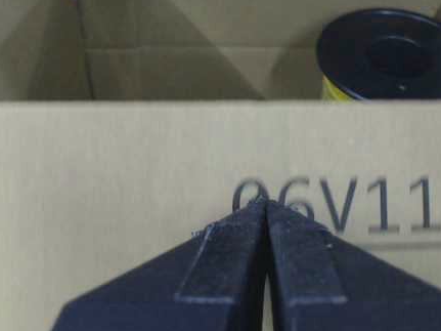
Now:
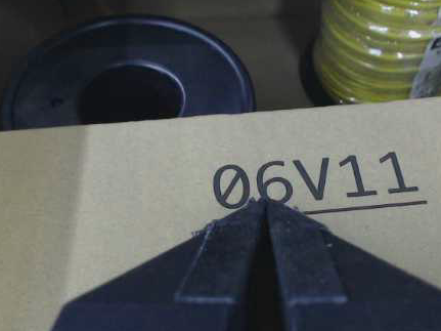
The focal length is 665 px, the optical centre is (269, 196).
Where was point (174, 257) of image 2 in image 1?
on the gripper
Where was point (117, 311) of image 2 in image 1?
on the gripper
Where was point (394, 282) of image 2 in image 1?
on the gripper
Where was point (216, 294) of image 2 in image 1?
on the gripper
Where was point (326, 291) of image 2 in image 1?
on the gripper
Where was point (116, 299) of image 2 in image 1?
on the gripper
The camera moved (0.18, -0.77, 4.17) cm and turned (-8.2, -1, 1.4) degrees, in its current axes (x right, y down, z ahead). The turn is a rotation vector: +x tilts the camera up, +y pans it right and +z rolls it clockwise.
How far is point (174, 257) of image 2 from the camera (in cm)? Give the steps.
Same point in image 1: it moves with the camera, so can't triangulate
Depth ≈ 11.9 cm
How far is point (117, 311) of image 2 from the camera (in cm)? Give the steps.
Same point in image 1: it moves with the camera, so can't triangulate
Depth ≈ 9.5 cm
